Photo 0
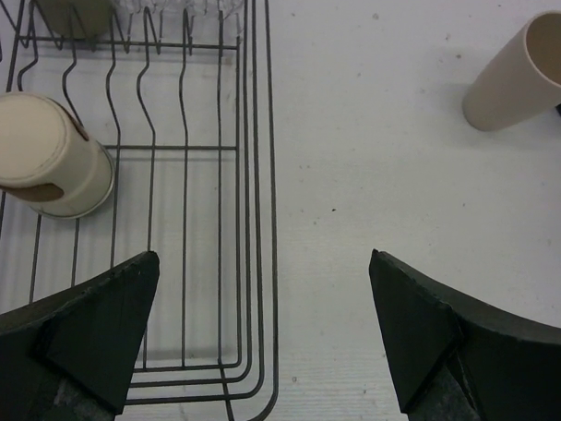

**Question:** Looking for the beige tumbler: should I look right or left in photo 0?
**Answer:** right

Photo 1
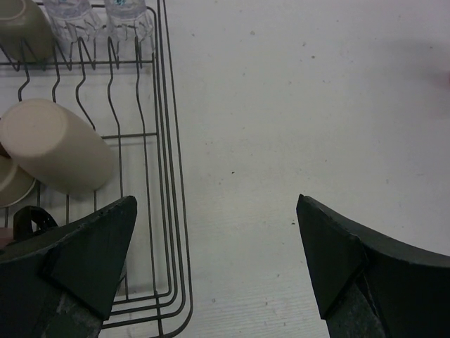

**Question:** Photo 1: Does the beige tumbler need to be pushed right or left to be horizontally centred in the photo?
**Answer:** right

